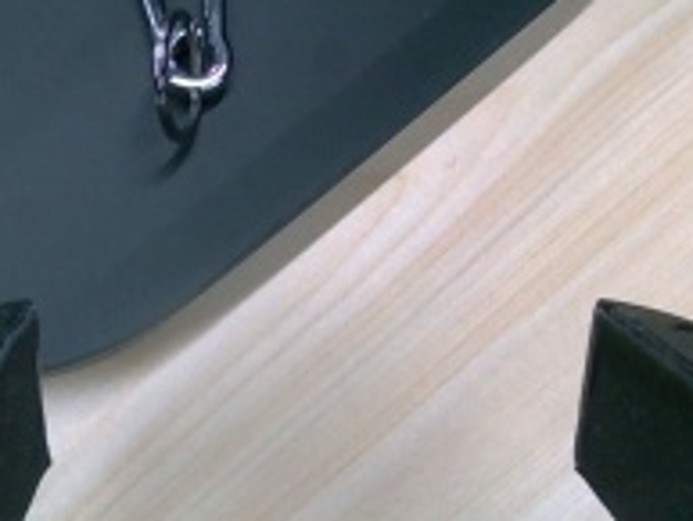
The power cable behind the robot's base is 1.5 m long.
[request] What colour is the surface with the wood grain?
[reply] Pale beige
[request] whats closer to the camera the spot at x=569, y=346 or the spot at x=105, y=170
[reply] The spot at x=105, y=170
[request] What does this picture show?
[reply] It shows shiny metal links against a dark flat object on a light wood-grain surface, seen between your two dark gripper fingers.
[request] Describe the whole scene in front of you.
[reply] A dark grey, flat object with a rounded corner covers the upper left of the view, and shiny metal links or rings are seen against it near the top. The rest of the view is mostly a pale surface with a wood grain running diagonally. Your two dark gripper fingers show at the lower left and right edges, with nothing held between them.
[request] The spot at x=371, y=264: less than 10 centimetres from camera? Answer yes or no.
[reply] No
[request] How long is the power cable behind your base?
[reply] 1.5 m
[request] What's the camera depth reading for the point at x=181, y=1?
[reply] About 19.8 centimetres
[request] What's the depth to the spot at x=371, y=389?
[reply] About 19.7 centimetres
